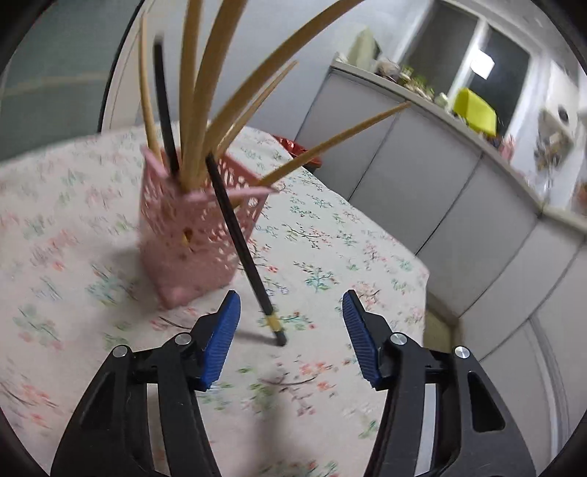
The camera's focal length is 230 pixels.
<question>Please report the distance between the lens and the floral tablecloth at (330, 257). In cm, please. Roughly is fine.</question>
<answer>30</answer>
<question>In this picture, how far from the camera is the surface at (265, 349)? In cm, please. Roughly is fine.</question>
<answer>16</answer>
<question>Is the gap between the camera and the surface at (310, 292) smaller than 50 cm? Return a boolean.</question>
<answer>True</answer>
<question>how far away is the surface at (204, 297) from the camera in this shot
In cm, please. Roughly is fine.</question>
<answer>17</answer>
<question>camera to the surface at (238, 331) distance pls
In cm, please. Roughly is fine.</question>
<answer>16</answer>
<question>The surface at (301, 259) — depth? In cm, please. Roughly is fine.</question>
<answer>27</answer>
